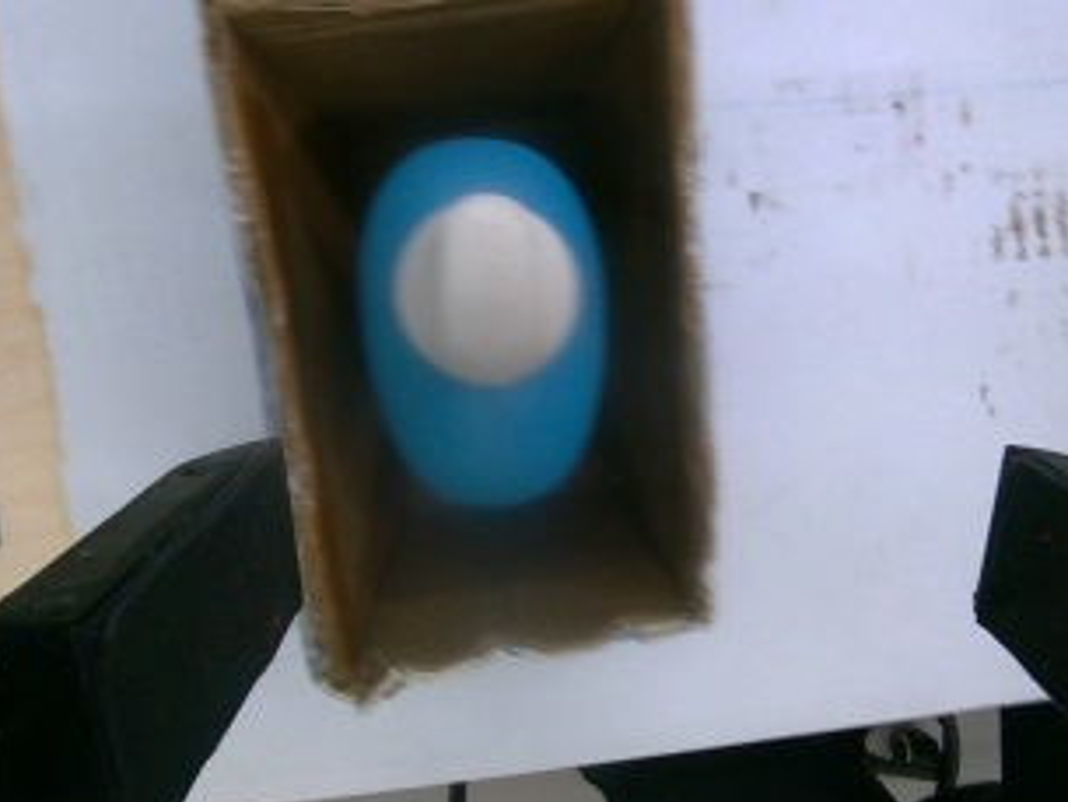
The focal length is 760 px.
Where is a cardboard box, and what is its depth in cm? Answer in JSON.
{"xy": [351, 78], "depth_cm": 21.0}
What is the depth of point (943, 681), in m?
0.370
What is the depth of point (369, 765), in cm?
35.0
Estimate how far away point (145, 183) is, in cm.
31.5
